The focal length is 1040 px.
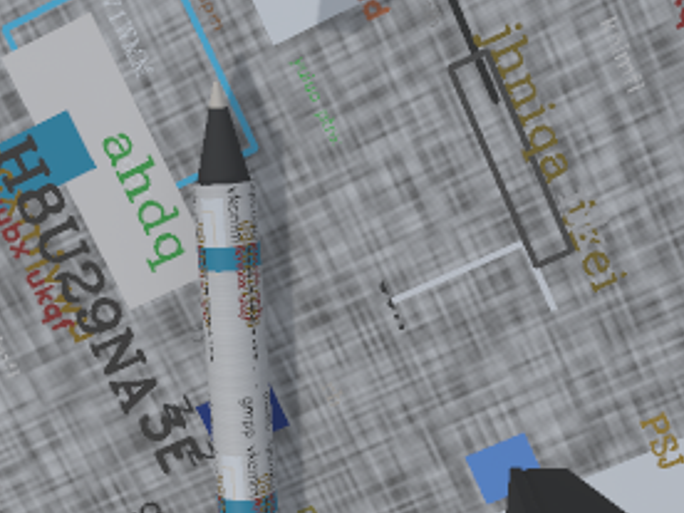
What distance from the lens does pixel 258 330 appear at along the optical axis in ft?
0.774

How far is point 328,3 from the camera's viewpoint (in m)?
0.234

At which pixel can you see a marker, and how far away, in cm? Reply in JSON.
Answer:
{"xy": [239, 372], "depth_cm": 23.4}

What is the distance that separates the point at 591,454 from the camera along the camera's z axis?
0.823ft

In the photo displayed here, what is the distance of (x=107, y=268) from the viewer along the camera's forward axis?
0.245m

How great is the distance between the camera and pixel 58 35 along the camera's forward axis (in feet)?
0.774

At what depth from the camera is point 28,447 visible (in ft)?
0.831

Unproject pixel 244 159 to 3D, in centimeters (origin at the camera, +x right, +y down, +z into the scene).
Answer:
(-2.2, -2.1, 23.2)

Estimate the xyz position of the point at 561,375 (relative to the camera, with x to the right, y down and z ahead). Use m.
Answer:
(0.051, 0.028, 0.248)

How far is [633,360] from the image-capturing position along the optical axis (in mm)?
247

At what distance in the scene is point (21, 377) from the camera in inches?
9.85
